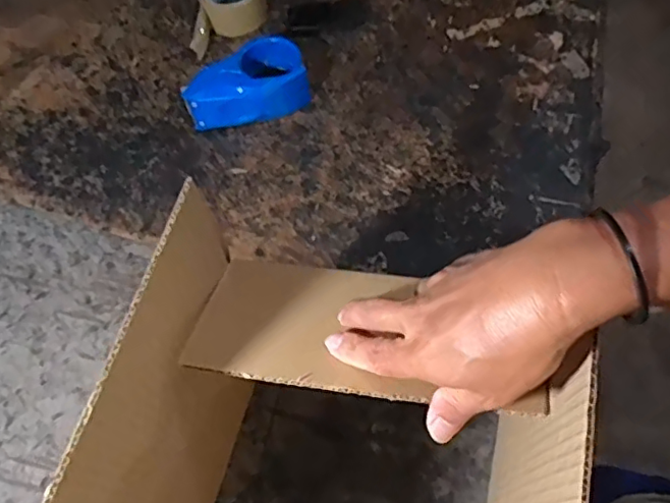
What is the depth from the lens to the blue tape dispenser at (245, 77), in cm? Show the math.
Edges: (185, 105), (304, 64)
True span across the view: about 15.7 cm
Span in the image = sqrt((304 - 185)^2 + (105 - 64)^2) = 126 px
Focal length: about 590 px
Depth = focal length * true span / span in the image = 590 * 15.7 / 126 = 73.5 cm
